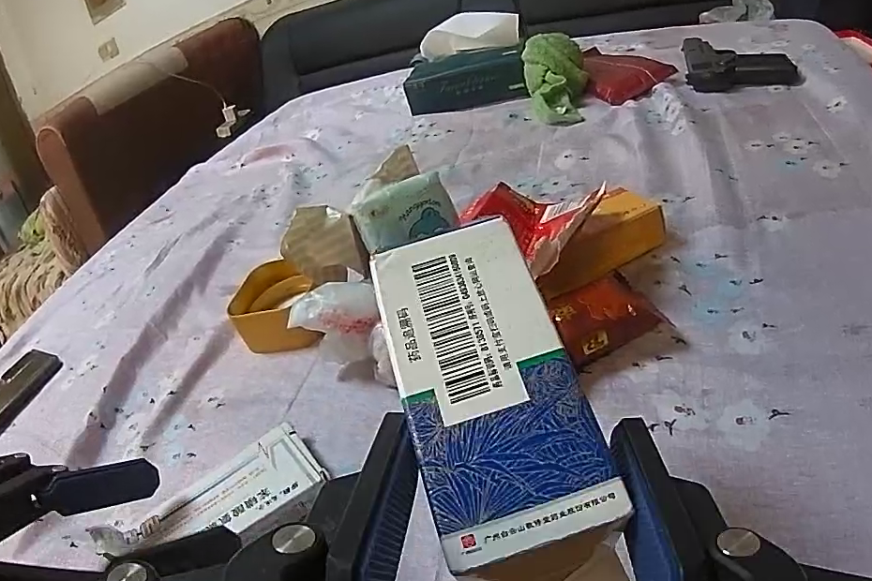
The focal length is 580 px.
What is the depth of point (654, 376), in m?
0.257
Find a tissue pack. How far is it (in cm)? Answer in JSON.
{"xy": [408, 218], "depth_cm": 31.3}
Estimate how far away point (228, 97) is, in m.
1.854
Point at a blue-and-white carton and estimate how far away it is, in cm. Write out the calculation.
Pixel: (492, 373)
Endpoints: (431, 508), (607, 449)
Size in the image = sqrt((607 - 431)^2 + (508 - 449)^2) = 186 px
Physical size: about 3.1 cm
Distance from the camera = focal length * physical size / size in the image = 580 * 3.1 / 186 = 9.7 cm
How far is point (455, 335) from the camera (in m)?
0.110
